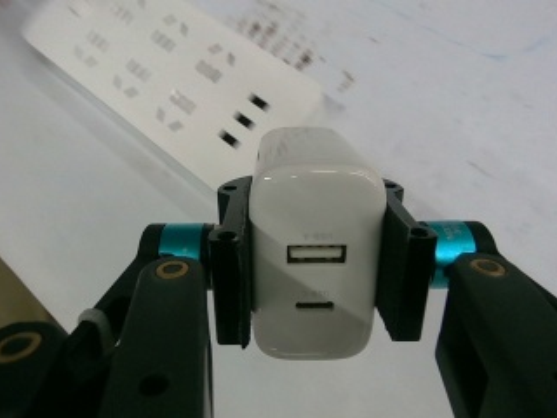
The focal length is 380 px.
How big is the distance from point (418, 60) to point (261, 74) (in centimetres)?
10.1

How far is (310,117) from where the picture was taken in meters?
0.219

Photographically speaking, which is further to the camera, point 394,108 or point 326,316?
point 394,108

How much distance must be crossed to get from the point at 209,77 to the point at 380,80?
0.107m

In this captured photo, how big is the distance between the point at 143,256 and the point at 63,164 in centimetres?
22.5

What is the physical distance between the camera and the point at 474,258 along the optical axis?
0.076 metres

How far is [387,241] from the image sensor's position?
9.3 cm

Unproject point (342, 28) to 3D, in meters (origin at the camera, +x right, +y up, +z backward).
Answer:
(0.043, 0.121, -0.255)

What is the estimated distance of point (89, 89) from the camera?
0.245 meters

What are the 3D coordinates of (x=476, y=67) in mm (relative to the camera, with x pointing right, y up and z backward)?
(121, 87, -233)

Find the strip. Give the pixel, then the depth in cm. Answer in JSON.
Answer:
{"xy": [162, 79], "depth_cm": 23.7}

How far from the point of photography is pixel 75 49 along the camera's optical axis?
0.254m

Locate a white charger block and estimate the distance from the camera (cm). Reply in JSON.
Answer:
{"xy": [317, 262], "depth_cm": 9.5}

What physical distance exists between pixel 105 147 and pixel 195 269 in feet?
0.747

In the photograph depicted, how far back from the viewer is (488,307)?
0.063 m

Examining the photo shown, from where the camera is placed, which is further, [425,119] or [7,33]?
[7,33]

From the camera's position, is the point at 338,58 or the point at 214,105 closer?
the point at 214,105

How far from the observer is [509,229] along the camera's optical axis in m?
0.208

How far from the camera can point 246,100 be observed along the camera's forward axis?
0.733 feet
